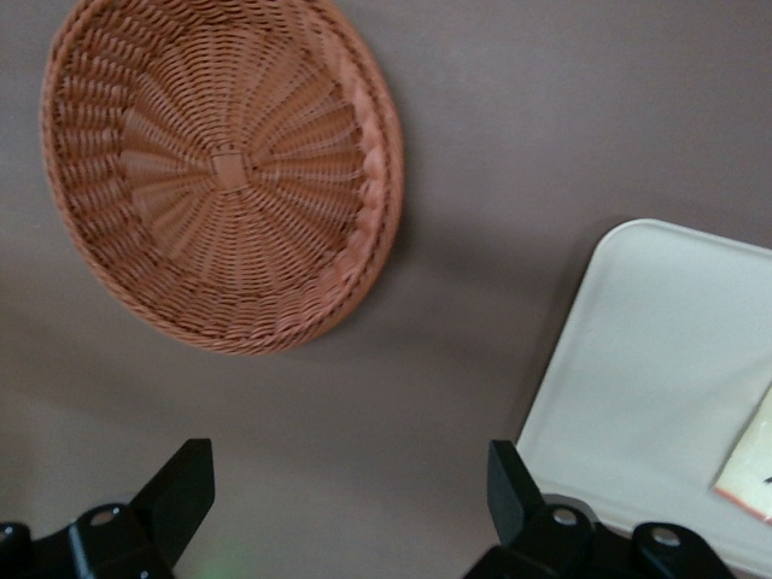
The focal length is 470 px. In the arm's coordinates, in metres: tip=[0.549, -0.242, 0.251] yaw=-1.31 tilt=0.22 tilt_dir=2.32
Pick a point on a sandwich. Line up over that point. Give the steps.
Sandwich: at (750, 465)
Spot straight below the gripper: (430, 280)
Error right in the image ≈ 0.266 m
Error up in the image ≈ -0.147 m
Image right, in the arm's axes = (cos(yaw), sin(yaw)) = (cos(-1.31), sin(-1.31)) = (0.258, -0.966)
Image up, in the arm's axes = (-sin(yaw), cos(yaw)) = (0.966, 0.258)
Move = error right × image right + error up × image up = 0.266 × (0.258, -0.966) + (-0.147) × (0.966, 0.258) = (-0.073, -0.295) m
Target = tip + move = (0.549, -0.242) + (-0.073, -0.295) = (0.476, -0.537) m
Length of the move = √((-0.073)² + (-0.295)²) = 0.304 m
Lined up before moving (within 0.02 m)? 0.304 ≥ 0.02, so no
